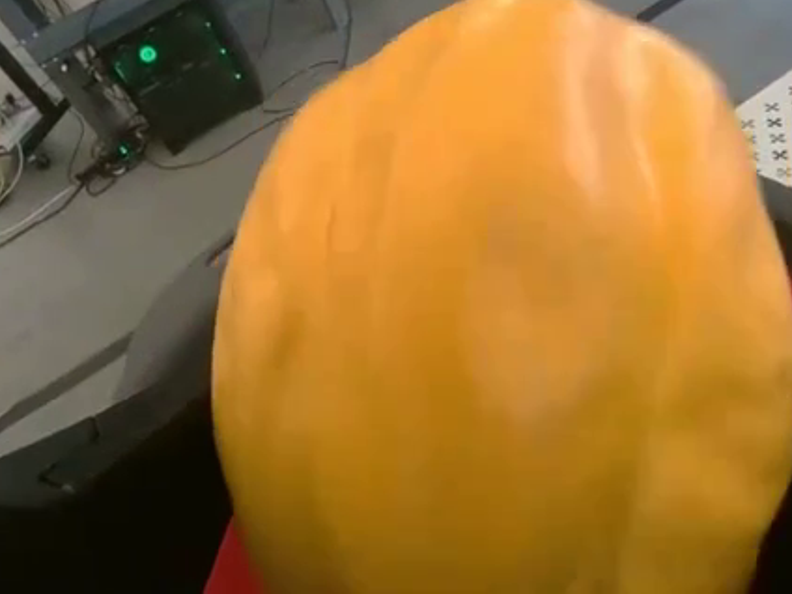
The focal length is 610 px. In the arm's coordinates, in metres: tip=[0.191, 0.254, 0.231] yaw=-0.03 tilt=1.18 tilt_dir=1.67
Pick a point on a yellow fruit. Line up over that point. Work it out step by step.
Yellow fruit: at (503, 296)
Where the gripper would land: (487, 370)
Gap right in the picture ≈ 0.011 m
Gap up in the picture ≈ -0.023 m, after correcting for the viewing angle (in raw pixels, the point is above the landing spot)
Picture right, in the arm's axes = (cos(yaw), sin(yaw)) = (cos(-0.03), sin(-0.03)) = (1.000, -0.030)
Picture up, in the arm's axes = (-sin(yaw), cos(yaw)) = (0.030, 1.000)
Move = gap right * picture right + gap up * picture up = 0.011 * (1.000, -0.030) + (-0.023) * (0.030, 1.000) = (0.010, -0.023) m
New position = tip + move = (0.191, 0.254) + (0.010, -0.023) = (0.201, 0.231) m
Distance to move = sqrt(0.010^2 + (-0.023)^2) = 0.025 m
Lined up before the move (within 0.02 m)? 0.025 >= 0.02, so no
